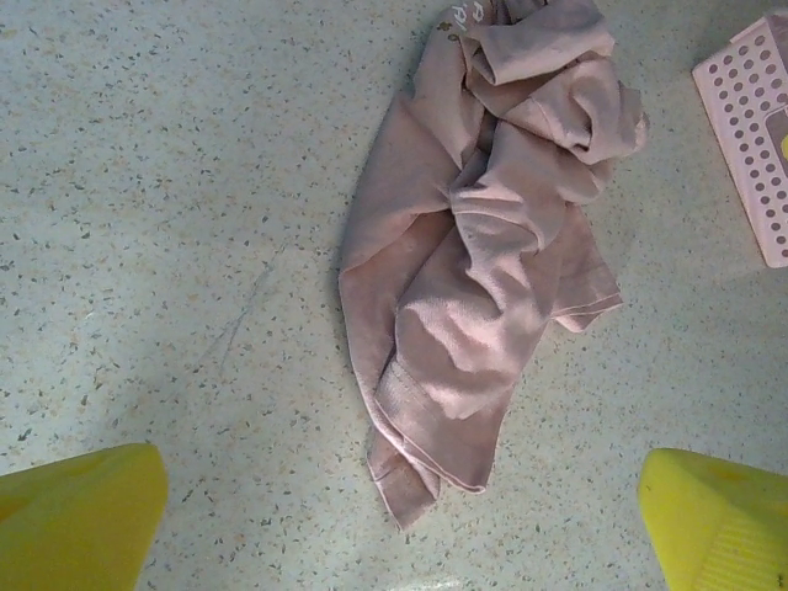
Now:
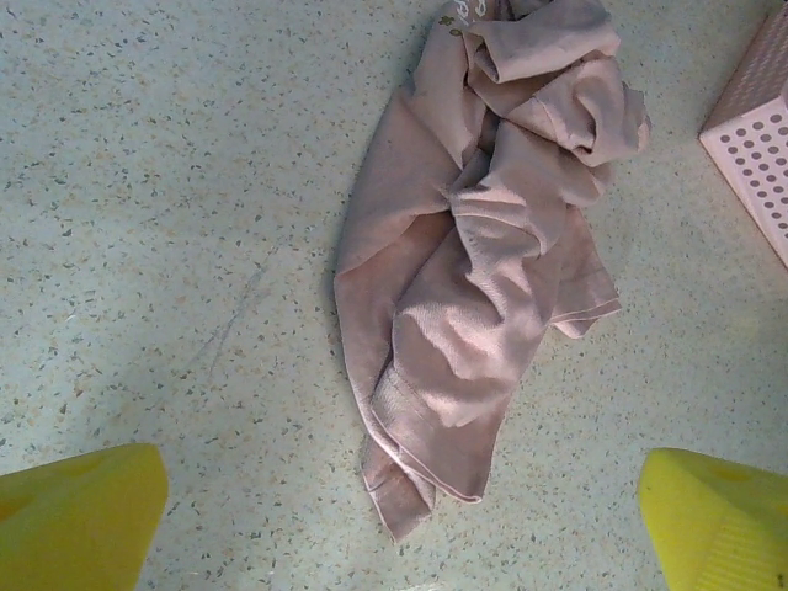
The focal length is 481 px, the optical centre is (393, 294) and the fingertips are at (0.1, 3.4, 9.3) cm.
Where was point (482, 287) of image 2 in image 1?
[481, 282]
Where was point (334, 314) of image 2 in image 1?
[339, 310]
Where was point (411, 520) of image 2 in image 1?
[417, 509]
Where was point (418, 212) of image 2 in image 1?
[419, 211]
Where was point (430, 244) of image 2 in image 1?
[431, 242]
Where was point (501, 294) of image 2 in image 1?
[500, 288]
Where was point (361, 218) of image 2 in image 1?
[364, 218]
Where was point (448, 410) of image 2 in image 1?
[451, 402]
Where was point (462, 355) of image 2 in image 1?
[463, 348]
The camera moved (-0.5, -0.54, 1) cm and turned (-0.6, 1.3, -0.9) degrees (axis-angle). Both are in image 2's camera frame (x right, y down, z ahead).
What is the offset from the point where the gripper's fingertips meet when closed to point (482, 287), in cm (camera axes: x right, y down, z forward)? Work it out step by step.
Match in image 1: (481, 282)
Lens distortion: small
Corrected for the turn = (481, 282) rotated by (0.6, -1.3, 0.9) degrees = (470, 278)
Parallax in x = 470 − 482 = -12 px
Pixels from centre = 470 − 393 = 77 px
Depth = (focal length × move right − pixels from centre × move ahead) ÷ parallax = (481 × (-0.5) − 77 × 1) ÷ (-12) = (-240.5 − 77) ÷ (-12) = -317.5 ÷ (-12) = 26.5 cm
Right of the camera = (x − centre x) × depth ÷ focal length = (482 − 393) × 26.5 ÷ 481 = 4.9 cm
Down from the camera = (y − centre y) × depth ÷ focal length = (287 − 294) × 26.5 ÷ 481 = -0.4 cm
From the fingertips = (right, down, depth) − fingertips = (4.9, -0.4, 26.5) − (0.1, 3.4, 9.3) = (4.8, -3.8, 17.2) cm
Between the fingers? no
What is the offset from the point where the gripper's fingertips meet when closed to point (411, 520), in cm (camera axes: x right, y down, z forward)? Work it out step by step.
Match in image 1: (417, 509)
Lens distortion: small
Corrected for the turn = (417, 509) rotated by (0.6, -1.3, 0.9) degrees = (403, 503)
Parallax in y = 503 − 520 = -17 px
Pixels from centre = 503 − 294 = 209 px
Depth = (focal length × move down − pixels from centre × move ahead) ÷ parallax = (481 × (-0.54) − 209 × 1) ÷ (-17) = (-259.74 − 209) ÷ (-17) = -468.74 ÷ (-17) = 27.6 cm
Right of the camera = (x − centre x) × depth ÷ focal length = (411 − 393) × 27.6 ÷ 481 = 1.0 cm
Down from the camera = (y − centre y) × depth ÷ focal length = (520 − 294) × 27.6 ÷ 481 = 13.0 cm
From the fingertips = (right, down, depth) − fingertips = (1.0, 13.0, 27.6) − (0.1, 3.4, 9.3) = (0.9, 9.6, 18.3) cm
Between the fingers? no
